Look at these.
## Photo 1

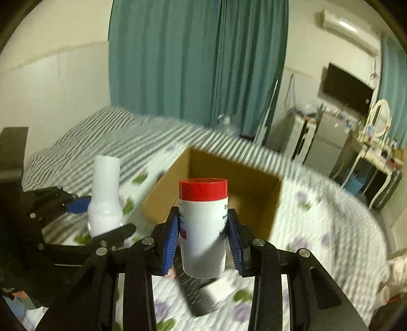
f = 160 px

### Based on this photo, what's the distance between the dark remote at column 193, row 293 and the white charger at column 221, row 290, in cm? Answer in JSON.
{"result_cm": 5.1}

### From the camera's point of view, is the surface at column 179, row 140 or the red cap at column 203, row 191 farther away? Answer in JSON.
{"result": "surface at column 179, row 140"}

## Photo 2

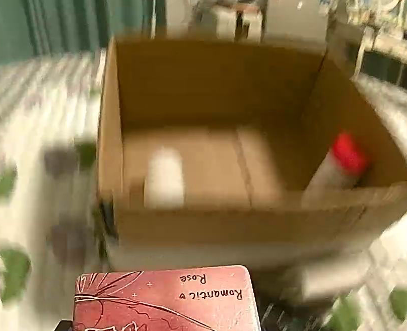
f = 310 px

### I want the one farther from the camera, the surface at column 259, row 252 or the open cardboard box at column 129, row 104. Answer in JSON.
{"result": "open cardboard box at column 129, row 104"}

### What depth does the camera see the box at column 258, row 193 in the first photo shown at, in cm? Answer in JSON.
{"result_cm": 37.0}

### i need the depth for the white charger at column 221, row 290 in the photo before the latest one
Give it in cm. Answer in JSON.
{"result_cm": 22.4}

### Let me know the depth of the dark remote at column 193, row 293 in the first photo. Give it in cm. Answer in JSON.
{"result_cm": 22.4}

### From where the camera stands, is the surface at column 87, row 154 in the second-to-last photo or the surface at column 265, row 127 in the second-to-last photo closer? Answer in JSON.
{"result": "surface at column 87, row 154 in the second-to-last photo"}

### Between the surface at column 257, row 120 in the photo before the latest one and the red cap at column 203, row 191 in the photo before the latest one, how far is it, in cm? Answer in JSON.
{"result_cm": 224.5}

